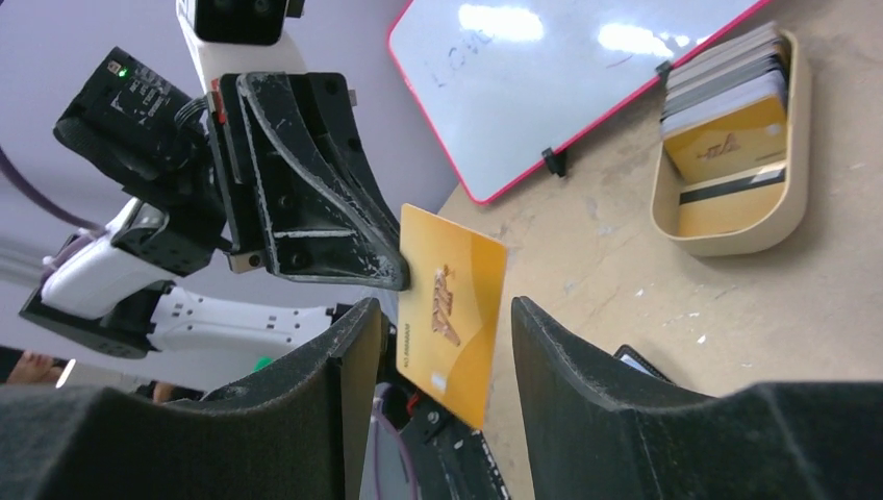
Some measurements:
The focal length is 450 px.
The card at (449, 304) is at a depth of 179 millimetres.
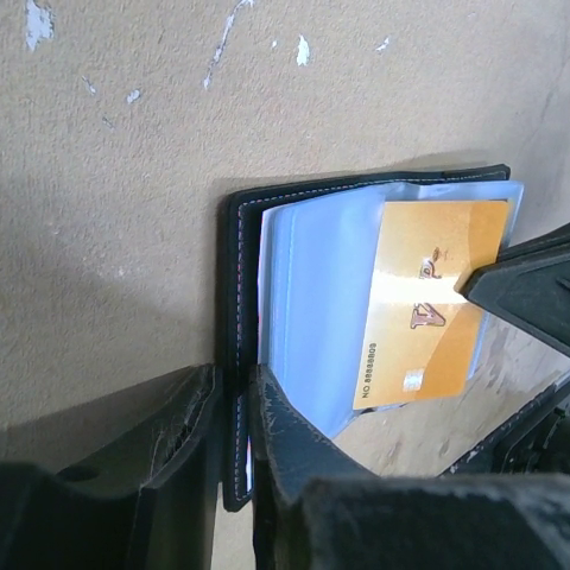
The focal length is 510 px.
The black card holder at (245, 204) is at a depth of 135 millimetres.
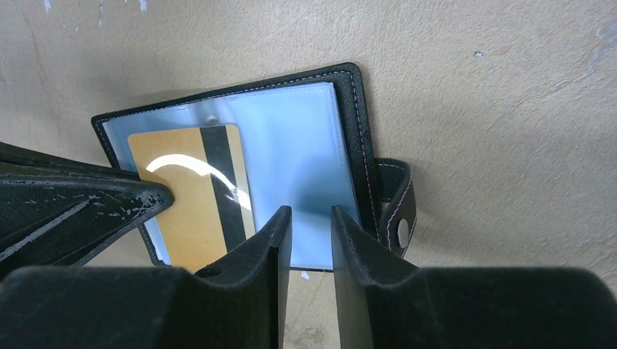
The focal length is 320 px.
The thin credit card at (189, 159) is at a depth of 163 millimetres.
